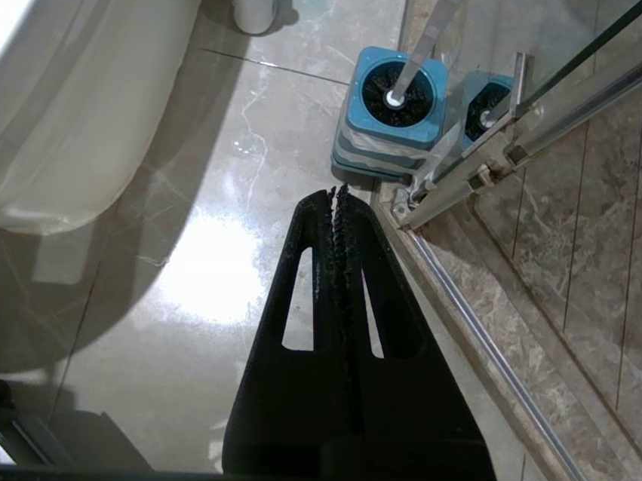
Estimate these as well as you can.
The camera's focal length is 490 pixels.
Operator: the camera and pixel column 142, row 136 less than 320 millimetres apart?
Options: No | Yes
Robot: No
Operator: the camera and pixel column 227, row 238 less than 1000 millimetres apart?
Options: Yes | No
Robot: Yes
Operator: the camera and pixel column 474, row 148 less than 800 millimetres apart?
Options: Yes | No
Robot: Yes
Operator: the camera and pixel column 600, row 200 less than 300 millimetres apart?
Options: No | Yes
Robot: No
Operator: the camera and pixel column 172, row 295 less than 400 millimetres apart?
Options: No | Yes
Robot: No
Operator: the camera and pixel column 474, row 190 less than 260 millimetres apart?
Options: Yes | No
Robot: No
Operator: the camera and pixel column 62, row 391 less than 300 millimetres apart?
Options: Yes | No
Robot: No
